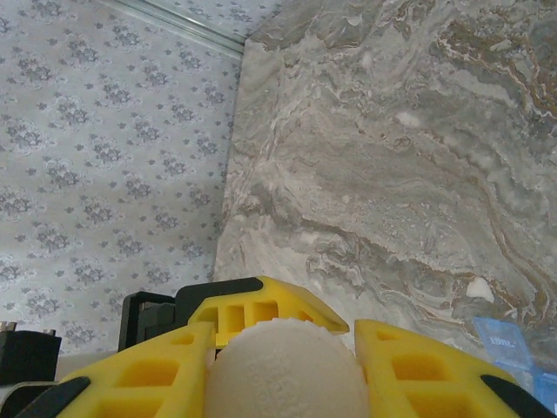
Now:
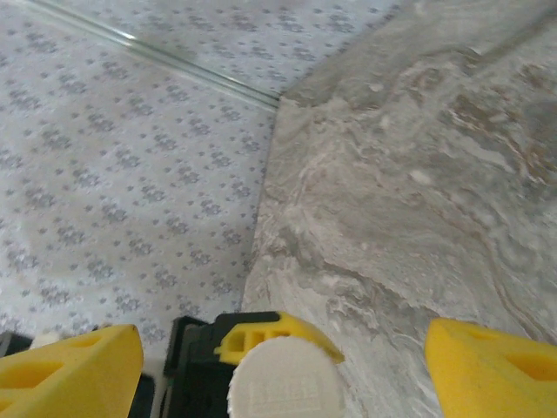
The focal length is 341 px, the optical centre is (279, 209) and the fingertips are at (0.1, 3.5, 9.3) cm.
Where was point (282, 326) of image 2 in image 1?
[266, 296]
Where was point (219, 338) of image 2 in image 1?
[185, 317]
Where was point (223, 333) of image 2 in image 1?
[189, 310]
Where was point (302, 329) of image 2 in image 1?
[293, 297]
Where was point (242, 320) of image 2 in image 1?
[213, 293]
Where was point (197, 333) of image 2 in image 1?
[155, 316]
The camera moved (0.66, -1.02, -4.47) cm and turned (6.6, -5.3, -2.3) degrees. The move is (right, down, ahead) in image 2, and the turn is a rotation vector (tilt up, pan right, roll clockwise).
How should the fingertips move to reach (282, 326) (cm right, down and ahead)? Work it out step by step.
In image 1: (266, 296)
Lens distortion: small
With the camera's turn undone = (266, 296) rotated by (-6.6, 5.3, 2.3) degrees = (293, 339)
Disparity in y = 339 - 326 = 13 px
Pixels from centre = 339 - 209 = 130 px
Depth = (focal length * move down - pixels from centre * move ahead) / disparity = (341 * (-1.02) - 130 * (-4.47)) / 13 = (-347.82 - (-581.1)) / 13 = 233.28 / 13 = 17.9 cm
Right of the camera = (x - centre x) * depth / focal length = (282 - 279) * 17.9 / 341 = 0.2 cm
Down from the camera = (y - centre y) * depth / focal length = (326 - 209) * 17.9 / 341 = 6.1 cm
From the fingertips = (right, down, depth) - fingertips = (0.2, 6.1, 17.9) - (0.1, 3.5, 9.3) = (0.1, 2.6, 8.6) cm
Between the fingers? no
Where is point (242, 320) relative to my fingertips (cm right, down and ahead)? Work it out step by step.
In image 1: (213, 293)
Lens distortion: too large to triangulate
Depth by eye: about 18.9 cm
Right of the camera = (x - centre x) * depth / focal length = (242 - 279) * 18.9 / 341 = -2.1 cm
Down from the camera = (y - centre y) * depth / focal length = (320 - 209) * 18.9 / 341 = 6.2 cm
From the fingertips = (right, down, depth) - fingertips = (-2.1, 6.2, 18.9) - (0.1, 3.5, 9.3) = (-2.2, 2.7, 9.6) cm
Between the fingers? no
